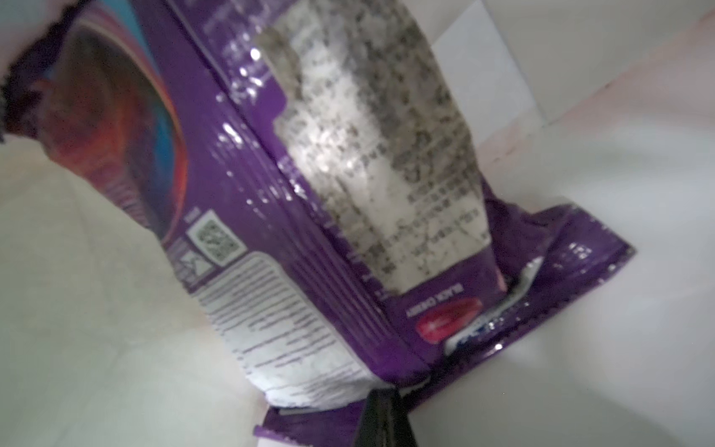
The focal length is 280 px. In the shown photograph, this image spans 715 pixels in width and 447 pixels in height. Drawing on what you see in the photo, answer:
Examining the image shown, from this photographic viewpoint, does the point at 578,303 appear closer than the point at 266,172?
No

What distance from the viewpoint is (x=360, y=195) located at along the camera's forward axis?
0.222 feet

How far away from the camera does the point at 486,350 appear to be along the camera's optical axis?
9.7 cm

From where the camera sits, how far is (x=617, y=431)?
7.2 centimetres

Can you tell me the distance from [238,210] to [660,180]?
0.131 meters

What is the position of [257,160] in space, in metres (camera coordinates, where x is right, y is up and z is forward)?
(-0.022, 0.013, 0.065)

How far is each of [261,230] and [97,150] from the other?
45mm

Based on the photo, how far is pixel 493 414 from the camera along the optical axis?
8.9 cm

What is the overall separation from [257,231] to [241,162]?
1.6cm

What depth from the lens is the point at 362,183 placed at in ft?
0.219

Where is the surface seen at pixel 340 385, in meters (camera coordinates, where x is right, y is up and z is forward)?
(-0.005, -0.052, 0.094)

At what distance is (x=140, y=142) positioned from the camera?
0.071 m

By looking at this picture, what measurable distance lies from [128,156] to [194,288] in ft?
0.116

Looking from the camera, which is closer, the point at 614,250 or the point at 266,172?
the point at 266,172

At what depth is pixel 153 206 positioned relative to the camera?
0.077 metres

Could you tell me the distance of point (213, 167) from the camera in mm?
67

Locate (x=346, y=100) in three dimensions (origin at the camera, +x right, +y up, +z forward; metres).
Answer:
(-0.002, 0.023, 0.058)

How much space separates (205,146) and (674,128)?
0.147 m

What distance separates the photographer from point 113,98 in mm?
70

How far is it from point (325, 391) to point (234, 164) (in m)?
0.075
